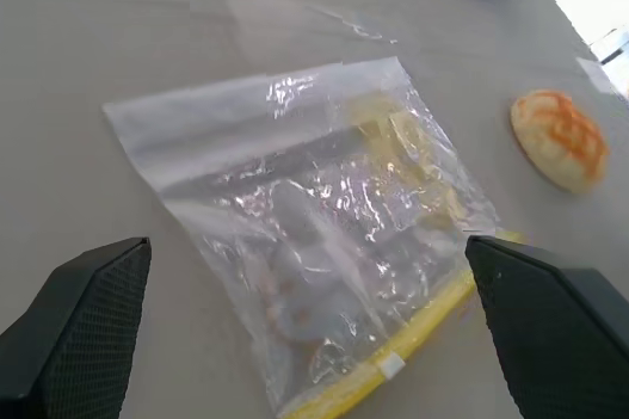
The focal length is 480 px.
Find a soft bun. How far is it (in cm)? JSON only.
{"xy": [559, 137], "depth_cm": 37.2}
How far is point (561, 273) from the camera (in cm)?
7.3
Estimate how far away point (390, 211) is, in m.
0.250
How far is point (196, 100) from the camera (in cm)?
21.1
